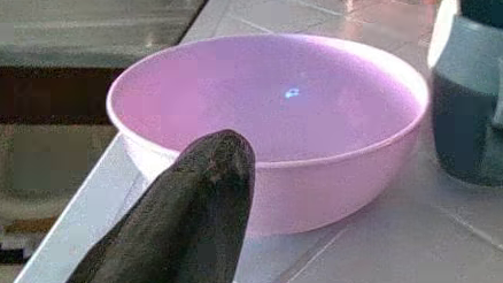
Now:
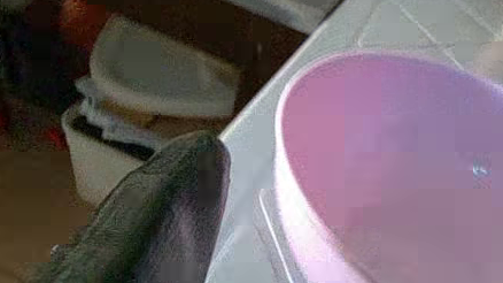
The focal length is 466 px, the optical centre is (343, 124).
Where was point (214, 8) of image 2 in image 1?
[76, 79]
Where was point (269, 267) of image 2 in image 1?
hidden
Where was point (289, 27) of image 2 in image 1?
hidden
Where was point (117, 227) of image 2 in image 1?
on the gripper
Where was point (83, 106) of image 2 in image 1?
out of view
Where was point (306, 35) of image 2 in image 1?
hidden
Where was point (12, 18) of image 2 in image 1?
out of view
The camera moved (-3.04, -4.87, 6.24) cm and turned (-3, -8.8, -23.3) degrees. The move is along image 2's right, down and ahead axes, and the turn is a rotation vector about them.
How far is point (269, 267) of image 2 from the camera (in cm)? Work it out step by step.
Match in image 1: hidden, so can't triangulate
Depth ≈ 17.3 cm
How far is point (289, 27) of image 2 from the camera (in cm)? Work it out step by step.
Match in image 1: hidden, so can't triangulate
Depth ≈ 38.8 cm
